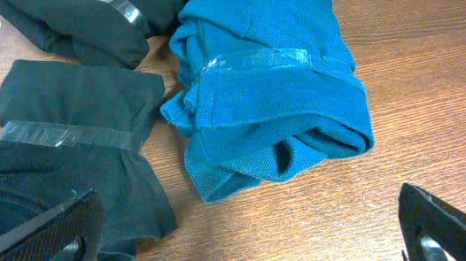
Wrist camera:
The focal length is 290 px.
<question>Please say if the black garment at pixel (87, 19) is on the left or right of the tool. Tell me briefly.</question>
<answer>Left, as far as I can tell.</answer>
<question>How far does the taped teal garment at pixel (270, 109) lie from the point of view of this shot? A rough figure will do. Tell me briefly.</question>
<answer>Looks like 17 cm.</answer>
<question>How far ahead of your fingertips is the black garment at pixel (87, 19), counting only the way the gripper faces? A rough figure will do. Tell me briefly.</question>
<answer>16 cm ahead.</answer>
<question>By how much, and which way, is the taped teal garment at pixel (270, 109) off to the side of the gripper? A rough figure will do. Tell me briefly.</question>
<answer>Approximately 2 cm right.</answer>
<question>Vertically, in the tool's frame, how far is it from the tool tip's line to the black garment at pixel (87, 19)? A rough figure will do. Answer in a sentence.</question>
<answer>The black garment at pixel (87, 19) is 4 cm up.</answer>
